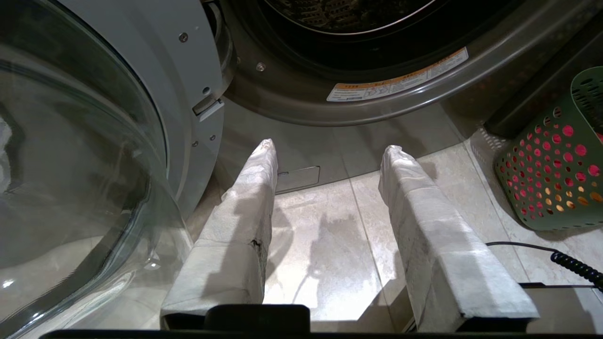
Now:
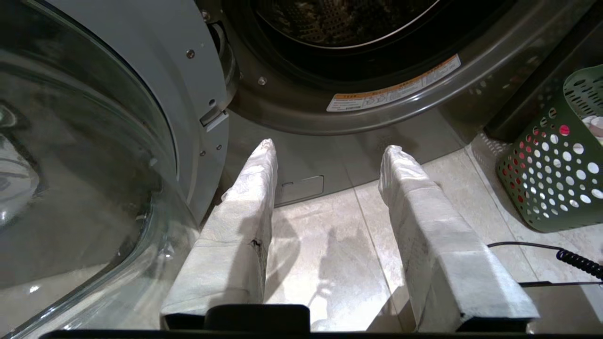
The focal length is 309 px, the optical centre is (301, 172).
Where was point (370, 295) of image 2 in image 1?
[362, 287]
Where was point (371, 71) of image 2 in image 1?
[375, 60]
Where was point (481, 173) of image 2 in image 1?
[478, 169]
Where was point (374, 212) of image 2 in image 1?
[369, 204]
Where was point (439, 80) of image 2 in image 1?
[445, 73]
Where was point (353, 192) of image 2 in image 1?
[349, 183]
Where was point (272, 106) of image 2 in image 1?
[271, 93]
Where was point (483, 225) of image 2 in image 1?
[477, 221]
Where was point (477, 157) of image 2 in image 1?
[475, 152]
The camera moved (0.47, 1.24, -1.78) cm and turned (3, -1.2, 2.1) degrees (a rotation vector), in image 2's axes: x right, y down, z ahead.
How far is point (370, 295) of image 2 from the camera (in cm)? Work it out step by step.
Same point in image 1: (362, 287)
Lens distortion: small
Corrected for the turn = (362, 287) rotated by (-3, 1.2, -2.1) degrees = (375, 304)
Parallax in y = 304 - 295 = 9 px, too small to triangulate
Estimated depth ≈ 70.6 cm
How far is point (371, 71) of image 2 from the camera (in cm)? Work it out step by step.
Same point in image 1: (375, 60)
Lens distortion: small
Corrected for the turn = (375, 60) rotated by (-3, 1.2, -2.1) degrees = (377, 75)
Parallax in x = 377 - 371 = 6 px, too small to triangulate
Estimated depth ≈ 51.4 cm
